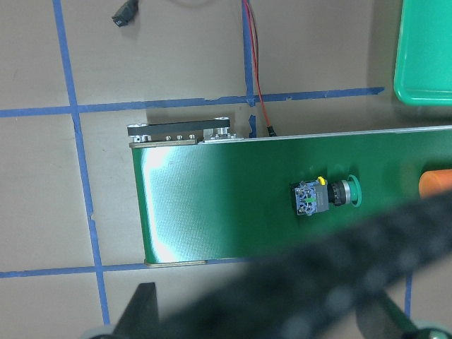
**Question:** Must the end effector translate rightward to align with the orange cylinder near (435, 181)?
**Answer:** yes

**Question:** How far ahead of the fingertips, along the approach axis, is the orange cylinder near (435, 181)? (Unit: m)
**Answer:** ~0.239 meters

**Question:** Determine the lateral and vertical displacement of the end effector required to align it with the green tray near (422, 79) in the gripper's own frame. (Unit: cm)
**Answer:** right: 25.7 centimeters; up: 15.2 centimeters

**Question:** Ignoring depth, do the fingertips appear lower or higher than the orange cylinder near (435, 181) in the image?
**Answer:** lower

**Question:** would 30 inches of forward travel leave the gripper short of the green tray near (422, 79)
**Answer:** no

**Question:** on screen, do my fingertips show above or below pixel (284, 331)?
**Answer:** above

